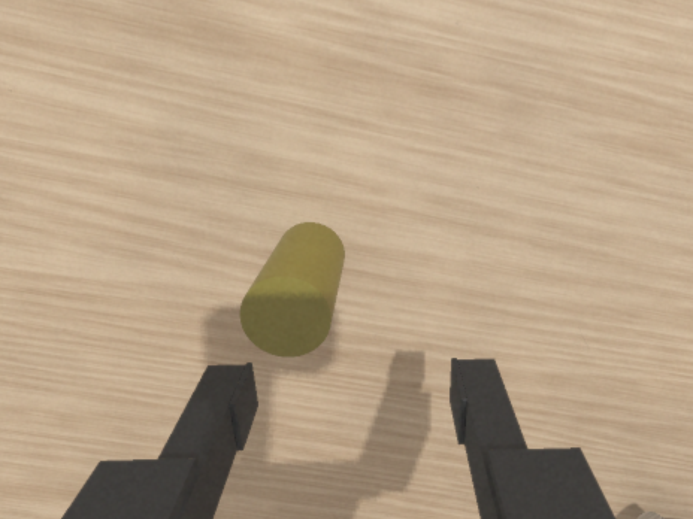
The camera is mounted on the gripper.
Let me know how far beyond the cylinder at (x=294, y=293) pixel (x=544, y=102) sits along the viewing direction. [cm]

about 2.8 centimeters

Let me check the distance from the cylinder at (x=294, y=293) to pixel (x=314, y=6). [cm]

about 10.7 centimeters

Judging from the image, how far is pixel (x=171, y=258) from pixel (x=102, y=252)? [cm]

about 2.9 centimeters

